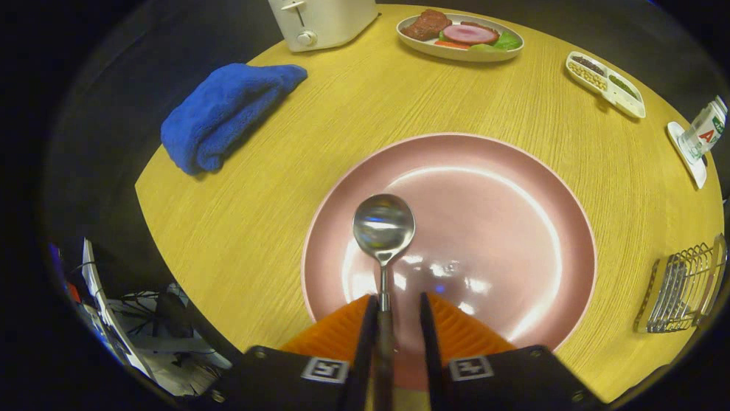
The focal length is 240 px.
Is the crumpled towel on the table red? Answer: No, it is blue
Which one is closer to the lens, the blue towel at pixel (225, 114) or the spoon at pixel (383, 246), in this image? Answer in JSON. Answer: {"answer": "spoon"}
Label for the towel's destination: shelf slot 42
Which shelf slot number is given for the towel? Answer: Slot 42
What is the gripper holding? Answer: A metal spoon
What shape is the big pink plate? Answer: The big pink plate is round.
